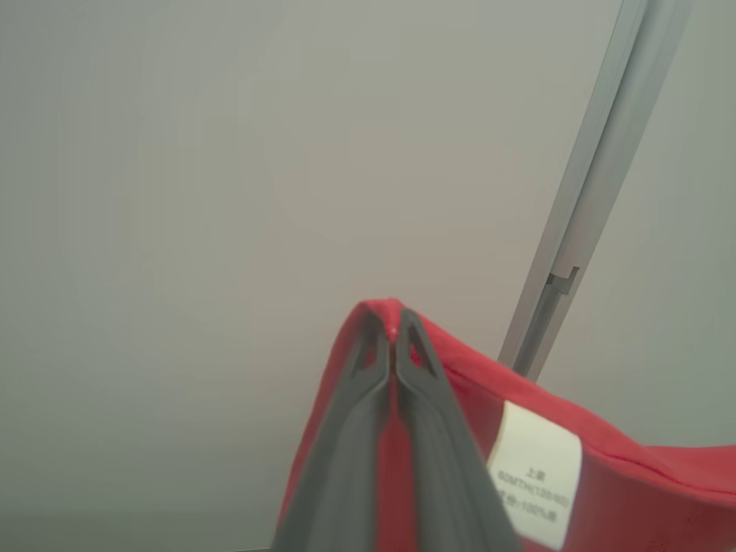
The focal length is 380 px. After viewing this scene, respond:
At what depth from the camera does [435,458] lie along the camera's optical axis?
6.2 cm

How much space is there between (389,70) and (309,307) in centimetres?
20.8

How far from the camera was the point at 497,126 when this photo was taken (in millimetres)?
319

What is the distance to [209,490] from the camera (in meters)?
0.411

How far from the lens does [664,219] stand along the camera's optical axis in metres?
0.391

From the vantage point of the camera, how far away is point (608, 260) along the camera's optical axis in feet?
1.314

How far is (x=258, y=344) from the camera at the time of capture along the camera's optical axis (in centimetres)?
35.6

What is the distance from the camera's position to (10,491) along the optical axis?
0.365 meters

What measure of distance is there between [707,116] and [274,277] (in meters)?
0.457

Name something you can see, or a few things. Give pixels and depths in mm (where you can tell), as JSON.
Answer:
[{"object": "silver metal rail", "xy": [591, 191], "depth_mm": 365}, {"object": "garment", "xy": [637, 475]}, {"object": "white care label", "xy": [535, 474]}]

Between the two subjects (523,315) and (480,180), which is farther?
(523,315)

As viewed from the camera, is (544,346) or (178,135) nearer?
(178,135)

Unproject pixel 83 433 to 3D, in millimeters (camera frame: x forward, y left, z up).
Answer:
(357, 265, -147)

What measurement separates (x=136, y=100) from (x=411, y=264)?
0.242 metres

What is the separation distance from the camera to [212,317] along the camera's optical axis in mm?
338

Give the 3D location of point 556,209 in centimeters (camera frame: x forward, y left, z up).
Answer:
(36.4, -18.9, 6.7)

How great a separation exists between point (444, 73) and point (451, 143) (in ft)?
0.174

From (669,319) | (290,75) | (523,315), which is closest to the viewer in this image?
(290,75)
